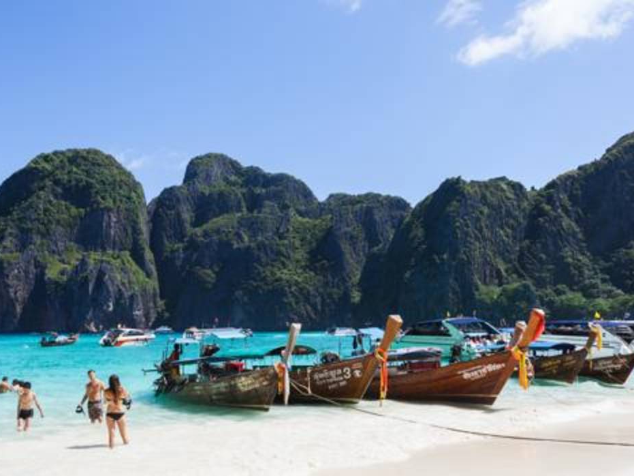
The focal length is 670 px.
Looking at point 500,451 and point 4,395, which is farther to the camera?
point 4,395

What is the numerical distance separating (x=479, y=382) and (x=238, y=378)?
256 inches

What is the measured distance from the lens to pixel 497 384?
17.2 meters

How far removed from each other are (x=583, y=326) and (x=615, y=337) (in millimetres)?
3426

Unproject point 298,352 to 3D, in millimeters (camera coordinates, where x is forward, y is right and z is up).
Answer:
(24464, -666, -4147)

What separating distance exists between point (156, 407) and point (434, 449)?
11324mm

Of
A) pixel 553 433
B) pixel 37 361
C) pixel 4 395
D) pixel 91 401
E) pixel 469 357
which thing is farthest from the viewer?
pixel 37 361

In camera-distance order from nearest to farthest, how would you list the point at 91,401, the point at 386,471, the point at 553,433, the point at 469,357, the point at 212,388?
the point at 386,471 → the point at 553,433 → the point at 91,401 → the point at 212,388 → the point at 469,357

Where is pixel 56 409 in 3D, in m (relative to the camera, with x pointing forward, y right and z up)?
(21.32, -8.21, -5.40)

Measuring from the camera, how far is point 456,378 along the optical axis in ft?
58.9

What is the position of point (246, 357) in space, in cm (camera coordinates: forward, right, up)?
(2210, -230, -390)

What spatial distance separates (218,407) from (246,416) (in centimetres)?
213

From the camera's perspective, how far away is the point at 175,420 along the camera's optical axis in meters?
17.8

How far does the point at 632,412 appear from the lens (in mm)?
16798

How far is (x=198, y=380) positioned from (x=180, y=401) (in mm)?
831

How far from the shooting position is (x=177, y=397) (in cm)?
2158

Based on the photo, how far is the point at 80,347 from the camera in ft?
251

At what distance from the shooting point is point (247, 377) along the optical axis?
18.4m

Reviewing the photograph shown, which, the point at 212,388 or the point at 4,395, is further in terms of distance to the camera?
the point at 4,395

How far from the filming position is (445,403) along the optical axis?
18.1 metres

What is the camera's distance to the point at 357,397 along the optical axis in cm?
1849

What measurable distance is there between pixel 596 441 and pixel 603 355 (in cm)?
1764

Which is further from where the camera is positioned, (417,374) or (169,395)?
(169,395)
